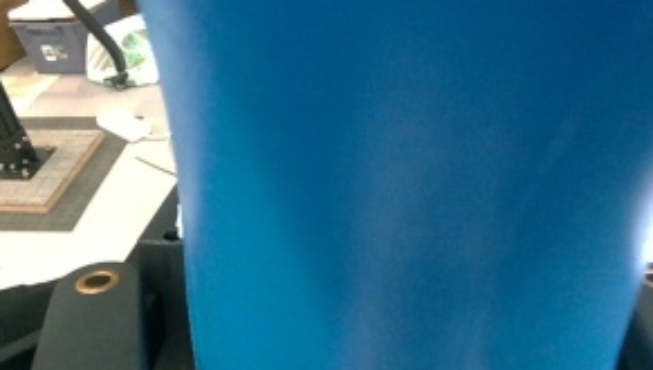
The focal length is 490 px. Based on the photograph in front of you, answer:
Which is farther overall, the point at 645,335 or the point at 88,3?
the point at 88,3

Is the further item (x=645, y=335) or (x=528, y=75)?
(x=645, y=335)

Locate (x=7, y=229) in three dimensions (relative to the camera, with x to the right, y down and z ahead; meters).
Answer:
(-0.884, 0.125, 1.312)

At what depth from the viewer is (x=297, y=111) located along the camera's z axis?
1.61 inches

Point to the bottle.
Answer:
(411, 167)

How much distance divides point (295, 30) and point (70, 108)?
208.8 centimetres

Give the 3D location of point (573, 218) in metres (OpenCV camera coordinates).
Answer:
(0.023, 0.003, 0.046)

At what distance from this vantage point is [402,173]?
0.042 metres

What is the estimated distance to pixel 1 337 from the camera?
36.8 centimetres

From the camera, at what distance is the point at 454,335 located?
5.2 centimetres

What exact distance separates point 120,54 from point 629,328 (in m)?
2.079

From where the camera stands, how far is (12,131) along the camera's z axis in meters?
1.419

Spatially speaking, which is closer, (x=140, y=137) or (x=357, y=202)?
(x=357, y=202)

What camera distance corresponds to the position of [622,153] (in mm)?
43

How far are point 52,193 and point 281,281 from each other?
1595 mm

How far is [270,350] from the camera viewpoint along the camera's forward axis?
0.188ft

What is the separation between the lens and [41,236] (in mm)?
1289

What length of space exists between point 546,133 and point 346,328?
2.7 centimetres
